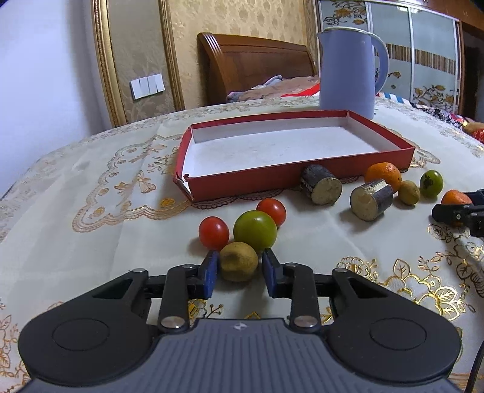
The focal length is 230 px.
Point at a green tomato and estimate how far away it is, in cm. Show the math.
Pixel: (254, 228)
Edge pixels: (236, 220), (275, 239)
Apparent size = √((275 − 236)² + (239 − 220)²) = 43 px
Actual size ≈ 3.2 cm
Distance from the camera = focal length × actual size / apparent size = 230 × 3.2 / 43 = 17.1 cm
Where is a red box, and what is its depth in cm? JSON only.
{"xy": [246, 154], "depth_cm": 32.4}
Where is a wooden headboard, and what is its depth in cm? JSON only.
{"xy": [241, 62], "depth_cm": 126.0}
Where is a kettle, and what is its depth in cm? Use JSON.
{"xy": [348, 86], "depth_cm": 42.9}
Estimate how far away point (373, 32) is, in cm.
220.5
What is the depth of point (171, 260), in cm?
17.6
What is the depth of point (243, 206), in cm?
22.8
